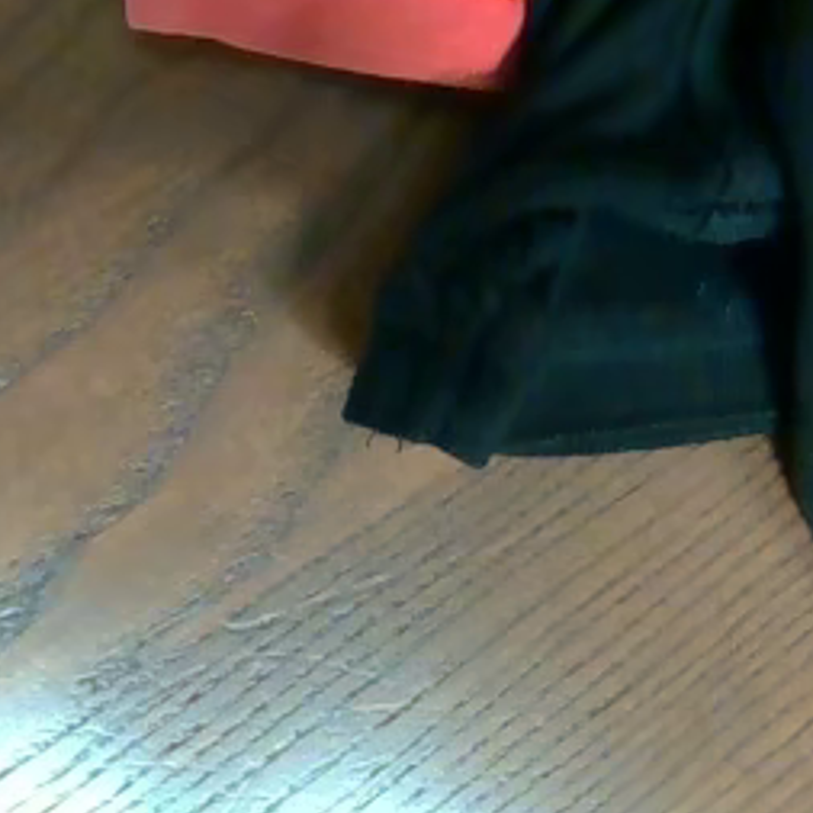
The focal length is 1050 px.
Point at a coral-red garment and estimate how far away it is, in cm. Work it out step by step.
Pixel: (400, 8)
Opposite edges: (126, 12), (522, 12)
Apparent size = 522 - 126 = 396 px
Real size ~ 5.4 cm
Depth = focal length * real size / apparent size = 1050 * 5.4 / 396 = 14.3 cm
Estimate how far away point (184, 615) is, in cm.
16.8
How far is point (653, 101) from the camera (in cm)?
14.3
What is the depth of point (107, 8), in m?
0.15
